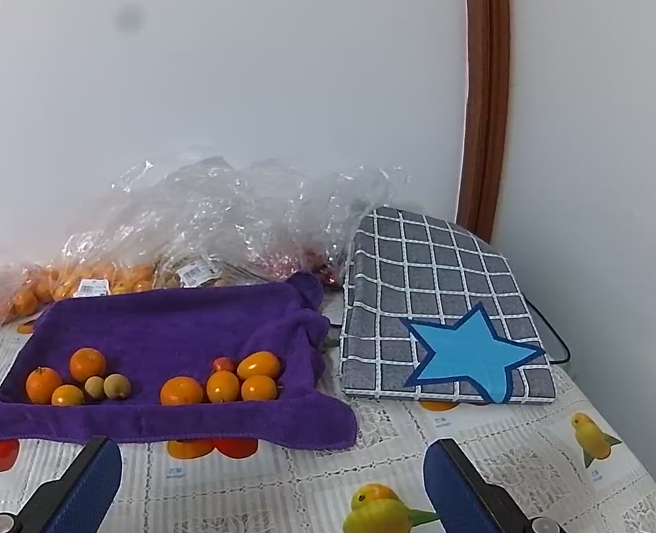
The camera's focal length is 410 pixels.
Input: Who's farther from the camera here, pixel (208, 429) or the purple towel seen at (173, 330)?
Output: The purple towel seen at (173, 330)
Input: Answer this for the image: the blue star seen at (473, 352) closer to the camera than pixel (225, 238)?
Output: Yep
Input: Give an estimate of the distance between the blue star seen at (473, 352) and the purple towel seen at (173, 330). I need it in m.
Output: 0.354 meters
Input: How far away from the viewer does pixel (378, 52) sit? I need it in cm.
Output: 59.3 centimeters
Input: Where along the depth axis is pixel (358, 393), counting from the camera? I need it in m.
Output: 0.375 meters
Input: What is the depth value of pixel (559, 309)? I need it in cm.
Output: 55.2 centimeters
